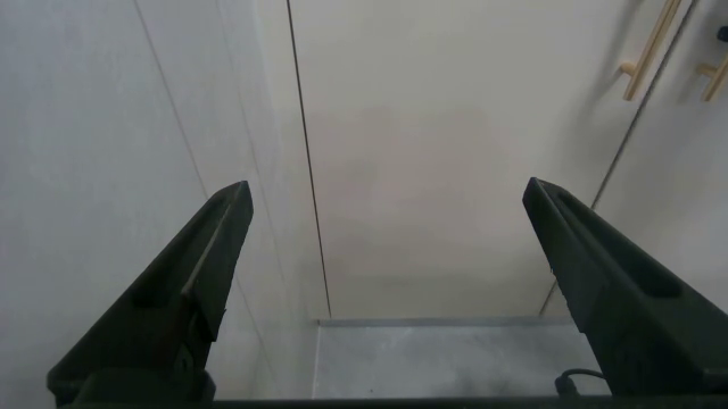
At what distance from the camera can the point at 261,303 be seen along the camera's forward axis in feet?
1.252

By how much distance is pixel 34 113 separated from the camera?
4.87 inches

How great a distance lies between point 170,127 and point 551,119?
15.87 inches

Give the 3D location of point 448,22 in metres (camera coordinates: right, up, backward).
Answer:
(0.084, 0.180, -0.357)

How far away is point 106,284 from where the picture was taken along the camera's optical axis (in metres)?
0.155

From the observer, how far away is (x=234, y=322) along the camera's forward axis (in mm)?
310

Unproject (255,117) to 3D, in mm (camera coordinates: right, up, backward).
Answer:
(-100, 85, -349)

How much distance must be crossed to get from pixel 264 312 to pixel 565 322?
70.6cm

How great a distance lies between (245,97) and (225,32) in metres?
0.056

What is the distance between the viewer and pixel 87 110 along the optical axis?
5.55 inches

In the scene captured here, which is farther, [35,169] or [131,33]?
[131,33]

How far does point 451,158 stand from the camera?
1.515ft

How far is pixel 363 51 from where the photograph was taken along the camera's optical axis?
37.2 centimetres

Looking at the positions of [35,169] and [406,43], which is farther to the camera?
[406,43]

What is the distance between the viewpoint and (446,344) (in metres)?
0.771

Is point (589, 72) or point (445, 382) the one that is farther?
point (445, 382)

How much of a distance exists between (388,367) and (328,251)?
0.318m
